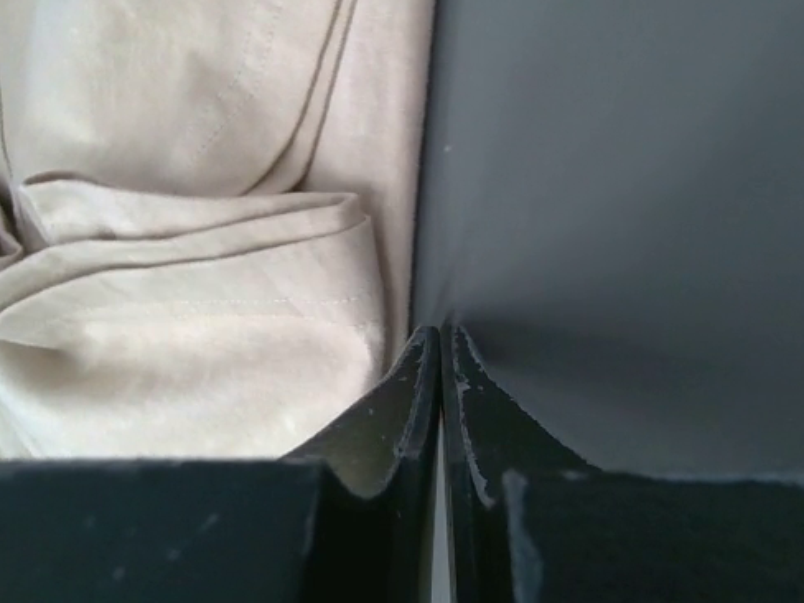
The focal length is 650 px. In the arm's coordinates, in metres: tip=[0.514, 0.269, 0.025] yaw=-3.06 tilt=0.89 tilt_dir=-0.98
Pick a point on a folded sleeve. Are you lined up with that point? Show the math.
Folded sleeve: pixel (195, 280)
Going straight down, the gripper lands at: (444, 339)
Gap right in the image: about -0.067 m
Gap up in the image: about 0.010 m
Image right, in the arm's axes = (cos(yaw), sin(yaw)) = (cos(-3.06), sin(-3.06)) = (-0.997, -0.082)
Image up, in the arm's axes = (-sin(yaw), cos(yaw)) = (0.082, -0.997)
Move = gap right * image right + gap up * image up = -0.067 * (-0.997, -0.082) + 0.010 * (0.082, -0.997) = (0.068, -0.004) m
Goal = tip + move = (0.514, 0.269) + (0.068, -0.004) = (0.582, 0.265) m
Length of the move = sqrt(0.068^2 + (-0.004)^2) = 0.068 m
Lined up (within 0.02 m)? 0.068 >= 0.02, so no
